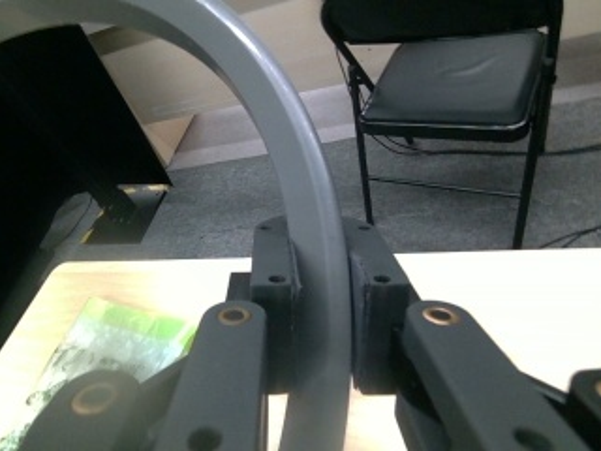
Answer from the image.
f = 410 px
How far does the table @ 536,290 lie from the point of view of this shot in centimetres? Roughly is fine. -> about 40 centimetres
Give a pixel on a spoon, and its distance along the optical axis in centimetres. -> I'd need a view that shows the spoon, and this one doesn't.
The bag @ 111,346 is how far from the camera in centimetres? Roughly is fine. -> about 50 centimetres
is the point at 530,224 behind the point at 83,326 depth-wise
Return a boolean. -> true
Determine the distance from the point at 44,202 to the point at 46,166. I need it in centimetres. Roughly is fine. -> about 15 centimetres
